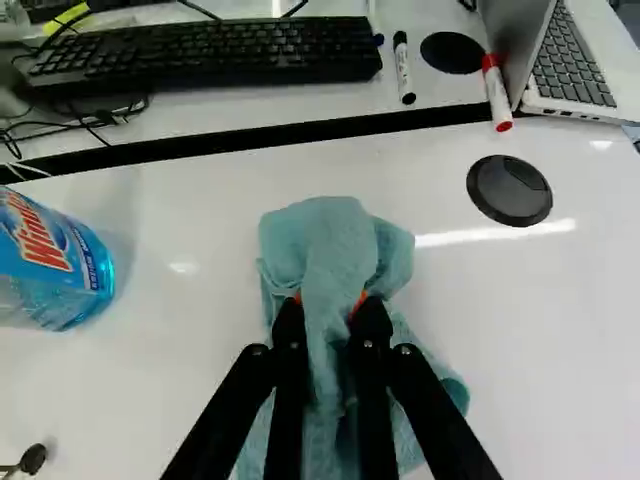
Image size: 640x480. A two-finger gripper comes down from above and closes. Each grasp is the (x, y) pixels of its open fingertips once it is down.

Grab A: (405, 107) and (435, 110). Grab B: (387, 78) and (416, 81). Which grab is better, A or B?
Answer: B

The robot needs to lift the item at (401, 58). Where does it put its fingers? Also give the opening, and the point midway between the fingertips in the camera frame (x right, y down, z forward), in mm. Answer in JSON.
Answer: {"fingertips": [[388, 70], [413, 70]], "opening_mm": 34, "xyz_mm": [94, -231, 306]}

